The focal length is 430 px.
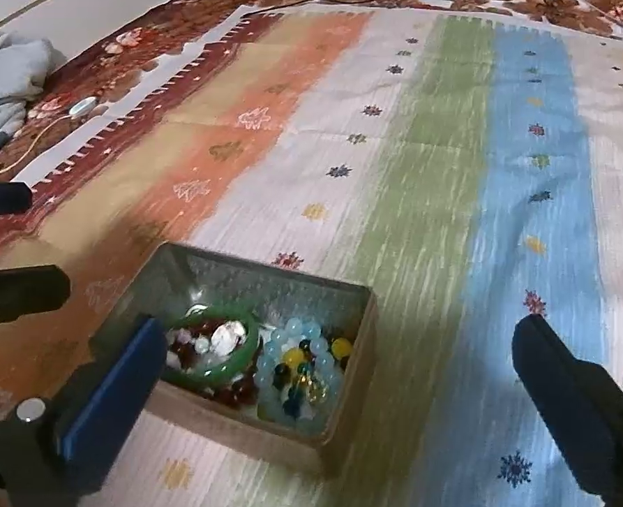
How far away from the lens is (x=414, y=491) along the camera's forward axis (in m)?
0.203

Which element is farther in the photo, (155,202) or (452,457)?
(155,202)

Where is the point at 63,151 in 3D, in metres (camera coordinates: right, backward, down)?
(-0.337, -0.496, -0.126)

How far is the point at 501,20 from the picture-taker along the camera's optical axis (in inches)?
24.56

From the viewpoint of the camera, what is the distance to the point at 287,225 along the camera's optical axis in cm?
36.2

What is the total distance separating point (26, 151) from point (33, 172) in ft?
0.216

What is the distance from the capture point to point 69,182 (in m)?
0.445

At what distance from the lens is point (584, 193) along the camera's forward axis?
331 mm

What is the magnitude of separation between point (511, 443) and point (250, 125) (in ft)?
1.364

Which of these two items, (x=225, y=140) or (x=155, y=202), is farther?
(x=225, y=140)

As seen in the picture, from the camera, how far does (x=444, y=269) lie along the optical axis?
310 millimetres

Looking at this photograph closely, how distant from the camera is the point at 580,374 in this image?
0.258 ft

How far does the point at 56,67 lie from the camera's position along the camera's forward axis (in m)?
0.758

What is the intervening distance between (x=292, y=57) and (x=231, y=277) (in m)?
0.451

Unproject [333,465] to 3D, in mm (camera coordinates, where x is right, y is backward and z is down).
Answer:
(10, -211, 115)

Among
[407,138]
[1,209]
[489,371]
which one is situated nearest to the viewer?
[1,209]

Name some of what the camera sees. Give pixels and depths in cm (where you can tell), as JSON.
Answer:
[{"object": "box", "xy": [342, 420], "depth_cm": 19.0}, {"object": "bangle", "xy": [230, 364]}, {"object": "white cord", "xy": [77, 109]}]

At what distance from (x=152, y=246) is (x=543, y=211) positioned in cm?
33.7
